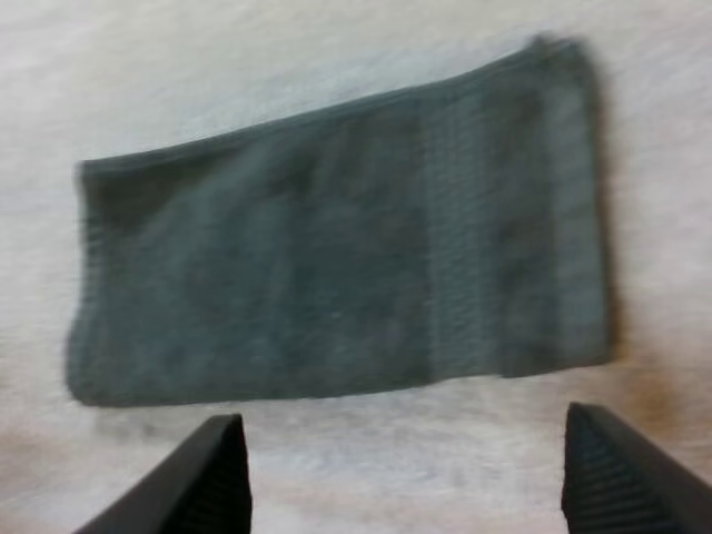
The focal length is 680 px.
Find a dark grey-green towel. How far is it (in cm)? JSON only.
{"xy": [402, 238], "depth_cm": 31.0}
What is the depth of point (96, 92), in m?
0.456
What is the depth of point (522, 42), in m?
0.302
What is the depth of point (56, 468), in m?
0.400
